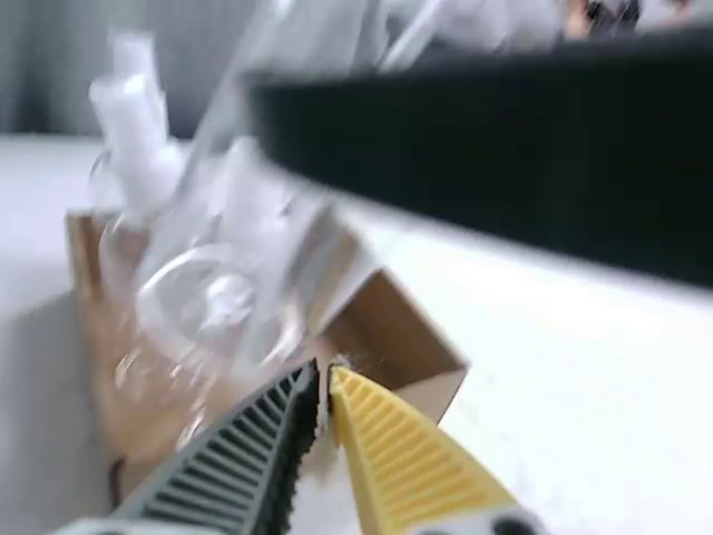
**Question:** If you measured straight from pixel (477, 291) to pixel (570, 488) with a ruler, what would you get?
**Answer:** 5.9 inches

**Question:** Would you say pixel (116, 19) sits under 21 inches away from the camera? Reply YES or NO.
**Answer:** YES

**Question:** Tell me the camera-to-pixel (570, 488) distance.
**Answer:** 9.7 inches

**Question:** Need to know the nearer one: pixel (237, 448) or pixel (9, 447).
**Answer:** Pixel (237, 448)

